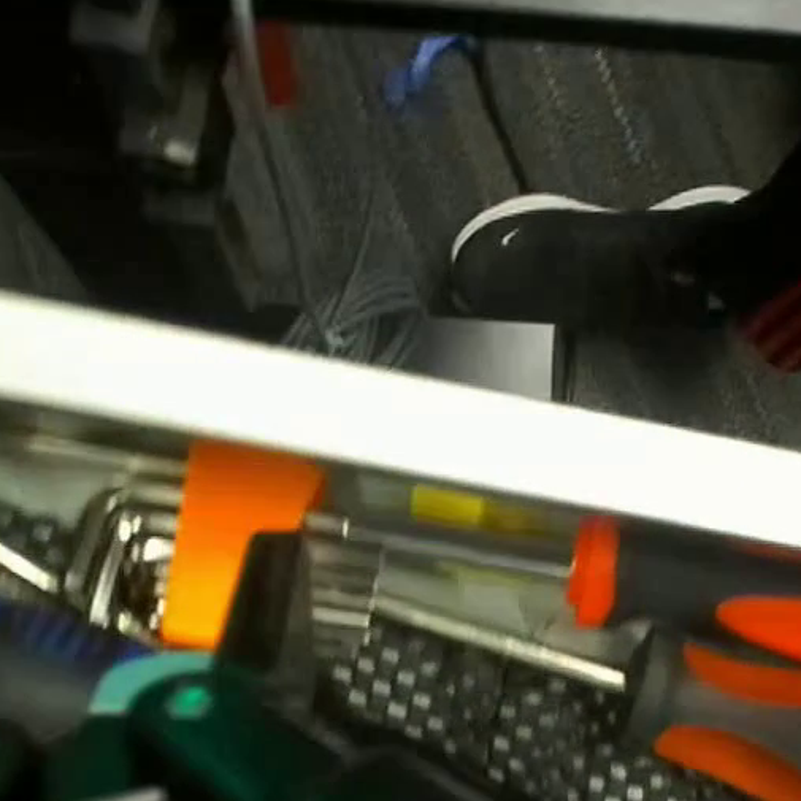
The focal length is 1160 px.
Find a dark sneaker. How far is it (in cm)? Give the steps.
Position in the image: (563, 260)
Endpoints: (599, 206), (599, 329)
Size in pixels = 329 - 206 = 123 px
Actual size ≈ 11.2 cm
Depth = focal length × actual size / size in pixels = 1160 × 11.2 / 123 = 105.6 cm
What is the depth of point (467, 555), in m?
0.301
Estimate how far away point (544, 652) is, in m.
0.295
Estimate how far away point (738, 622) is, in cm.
28.7
